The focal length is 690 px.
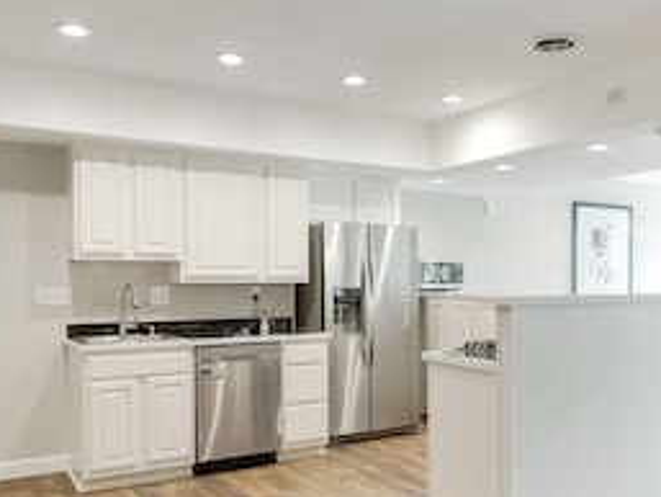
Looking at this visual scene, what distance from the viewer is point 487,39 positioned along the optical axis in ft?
12.2

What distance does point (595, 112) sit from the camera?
418 cm

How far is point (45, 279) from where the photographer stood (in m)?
4.80

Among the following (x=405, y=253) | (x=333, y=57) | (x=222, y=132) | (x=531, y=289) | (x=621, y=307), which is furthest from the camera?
(x=531, y=289)

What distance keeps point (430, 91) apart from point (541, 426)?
8.22ft

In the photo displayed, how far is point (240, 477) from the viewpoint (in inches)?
181

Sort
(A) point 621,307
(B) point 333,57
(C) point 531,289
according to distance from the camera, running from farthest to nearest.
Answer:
(C) point 531,289
(B) point 333,57
(A) point 621,307

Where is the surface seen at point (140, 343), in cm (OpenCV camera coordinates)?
(-120, 62, 451)

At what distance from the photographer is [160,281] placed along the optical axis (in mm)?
5133

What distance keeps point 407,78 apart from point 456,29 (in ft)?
2.89

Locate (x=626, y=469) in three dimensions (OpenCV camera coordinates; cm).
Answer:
(153, 115, 340)

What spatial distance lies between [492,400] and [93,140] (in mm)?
2982

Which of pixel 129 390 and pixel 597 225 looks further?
pixel 597 225

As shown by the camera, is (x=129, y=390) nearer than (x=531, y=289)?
Yes

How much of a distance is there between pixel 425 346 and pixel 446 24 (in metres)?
3.51

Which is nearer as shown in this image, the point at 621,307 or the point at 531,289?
the point at 621,307

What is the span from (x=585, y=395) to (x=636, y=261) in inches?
241

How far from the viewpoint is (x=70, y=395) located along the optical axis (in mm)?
4720

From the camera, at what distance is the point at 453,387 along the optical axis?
11.4 feet

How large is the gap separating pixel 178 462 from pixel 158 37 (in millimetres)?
2641

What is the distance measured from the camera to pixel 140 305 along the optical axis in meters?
5.08

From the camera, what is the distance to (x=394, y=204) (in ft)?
20.2

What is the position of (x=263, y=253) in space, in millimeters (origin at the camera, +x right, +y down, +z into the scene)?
(-479, 50, 5207)
